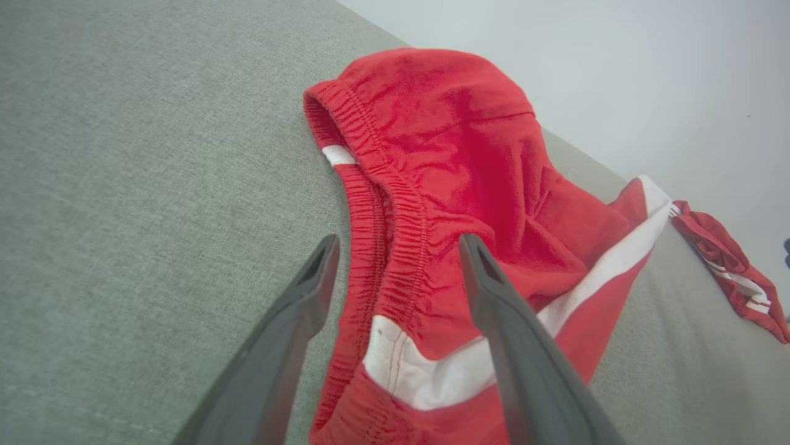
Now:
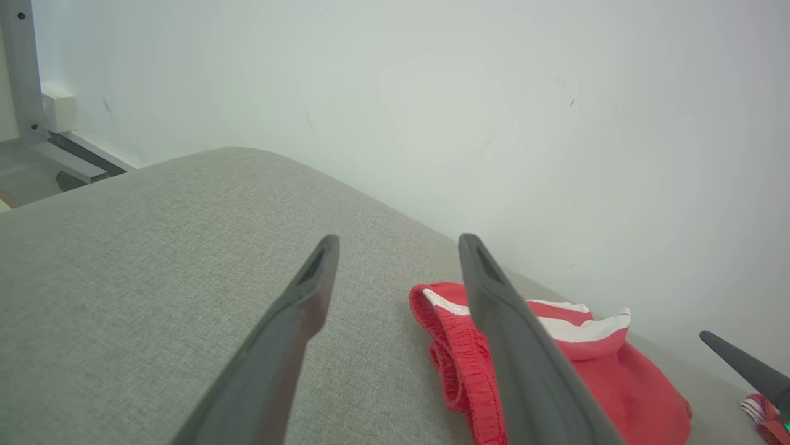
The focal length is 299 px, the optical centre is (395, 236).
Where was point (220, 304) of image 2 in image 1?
[169, 16]
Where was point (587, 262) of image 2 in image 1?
[553, 91]
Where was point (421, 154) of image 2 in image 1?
out of view
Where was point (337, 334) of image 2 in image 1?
[291, 57]
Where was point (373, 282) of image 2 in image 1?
[328, 37]
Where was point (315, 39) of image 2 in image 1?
out of view
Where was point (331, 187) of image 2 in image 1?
out of view
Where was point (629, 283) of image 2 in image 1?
[589, 115]
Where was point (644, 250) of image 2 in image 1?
[608, 77]
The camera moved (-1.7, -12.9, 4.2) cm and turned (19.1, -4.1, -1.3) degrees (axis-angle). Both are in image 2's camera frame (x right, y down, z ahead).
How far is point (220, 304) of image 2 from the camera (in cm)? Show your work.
In image 1: (169, 16)
Lens distortion: too large to triangulate
Depth ≈ 20.3 cm
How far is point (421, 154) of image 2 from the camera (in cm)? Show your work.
In image 1: out of view, so can't triangulate
Depth ≈ 55.6 cm
